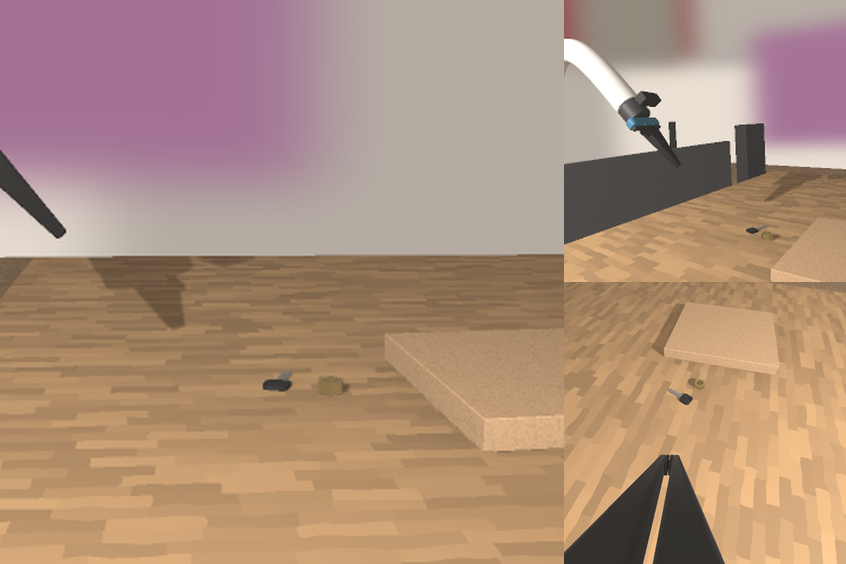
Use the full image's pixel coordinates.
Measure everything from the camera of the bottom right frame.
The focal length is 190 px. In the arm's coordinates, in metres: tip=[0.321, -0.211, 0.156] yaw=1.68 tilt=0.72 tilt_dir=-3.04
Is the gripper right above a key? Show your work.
Key: pixel (683, 397)
Spot straight below the gripper: (673, 496)
Error right in the picture ≈ 0.009 m
Error up in the picture ≈ 0.170 m
Picture right, in the arm's axes = (cos(yaw), sin(yaw)) = (cos(1.68), sin(1.68)) = (-0.109, 0.994)
Picture up, in the arm's axes = (-sin(yaw), cos(yaw)) = (-0.994, -0.109)
Move = error right · picture right + error up · picture up = 0.009 · (-0.109, 0.994) + 0.170 · (-0.994, -0.109) = (-0.170, -0.010) m
Goal = tip + move = (0.321, -0.211) + (-0.170, -0.010) = (0.151, -0.221) m
Length of the move = √((-0.170)² + (-0.010)²) = 0.170 m
Lined up (within 0.02 m)? 0.170 ≥ 0.02, so no
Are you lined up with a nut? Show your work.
Nut: pixel (701, 385)
Spot straight below the gripper: (673, 496)
Error right in the picture ≈ 0.044 m
Error up in the picture ≈ 0.195 m
Picture right, in the arm's axes = (cos(yaw), sin(yaw)) = (cos(1.68), sin(1.68)) = (-0.109, 0.994)
Picture up, in the arm's axes = (-sin(yaw), cos(yaw)) = (-0.994, -0.109)
Move = error right · picture right + error up · picture up = 0.044 · (-0.109, 0.994) + 0.195 · (-0.994, -0.109) = (-0.199, 0.022) m
Goal = tip + move = (0.321, -0.211) + (-0.199, 0.022) = (0.122, -0.189) m
Length of the move = √((-0.199)² + 0.022²) = 0.200 m
Lined up (within 0.02 m)? 0.200 ≥ 0.02, so no
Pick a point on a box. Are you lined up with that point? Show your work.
Box: pixel (725, 338)
Spot straight below the gripper: (673, 496)
Error right in the picture ≈ 0.102 m
Error up in the picture ≈ 0.338 m
Picture right, in the arm's axes = (cos(yaw), sin(yaw)) = (cos(1.68), sin(1.68)) = (-0.109, 0.994)
Picture up, in the arm's axes = (-sin(yaw), cos(yaw)) = (-0.994, -0.109)
Move = error right · picture right + error up · picture up = 0.102 · (-0.109, 0.994) + 0.338 · (-0.994, -0.109) = (-0.347, 0.065) m
Goal = tip + move = (0.321, -0.211) + (-0.347, 0.065) = (-0.026, -0.146) m
Length of the move = √((-0.347)² + 0.065²) = 0.353 m
Lined up (within 0.02 m)? 0.353 ≥ 0.02, so no
